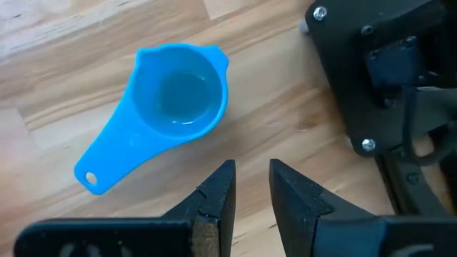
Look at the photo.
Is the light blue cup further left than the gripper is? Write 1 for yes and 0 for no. 1
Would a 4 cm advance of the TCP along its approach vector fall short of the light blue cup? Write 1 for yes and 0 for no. 1
